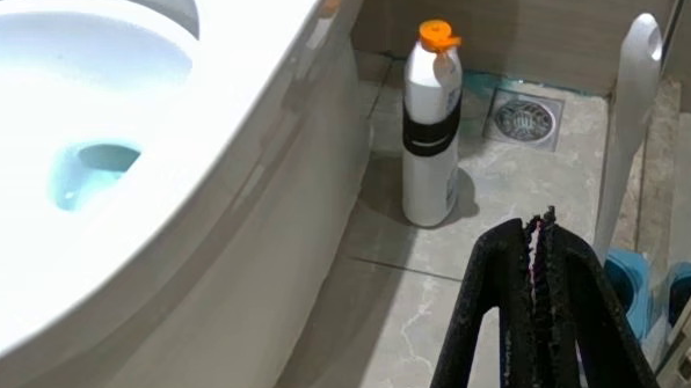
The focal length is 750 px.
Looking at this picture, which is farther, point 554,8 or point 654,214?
point 554,8

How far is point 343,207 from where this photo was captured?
0.908 metres

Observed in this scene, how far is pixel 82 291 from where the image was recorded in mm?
401

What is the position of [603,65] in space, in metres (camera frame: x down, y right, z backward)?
(-0.177, 0.354, -1.015)

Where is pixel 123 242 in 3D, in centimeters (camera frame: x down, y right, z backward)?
(2.7, -11.7, -42.2)

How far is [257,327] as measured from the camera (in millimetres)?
733

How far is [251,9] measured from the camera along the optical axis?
54.5cm

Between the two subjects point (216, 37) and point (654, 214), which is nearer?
point (216, 37)

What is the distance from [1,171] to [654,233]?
66.4cm

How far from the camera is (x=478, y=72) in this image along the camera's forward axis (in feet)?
3.582

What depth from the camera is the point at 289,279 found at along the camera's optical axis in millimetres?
780

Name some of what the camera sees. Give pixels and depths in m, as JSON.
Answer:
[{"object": "floor drain", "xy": [524, 117], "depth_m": 1.035}, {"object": "orange cap", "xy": [436, 35], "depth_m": 0.725}, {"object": "brush", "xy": [631, 119], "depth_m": 0.490}]

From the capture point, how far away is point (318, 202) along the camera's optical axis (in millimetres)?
828

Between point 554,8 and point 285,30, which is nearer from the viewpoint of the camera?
point 285,30

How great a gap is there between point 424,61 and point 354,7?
5.19 inches

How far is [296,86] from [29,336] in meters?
0.240

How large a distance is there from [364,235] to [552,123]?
1.047 ft

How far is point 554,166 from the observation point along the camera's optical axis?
3.194 feet
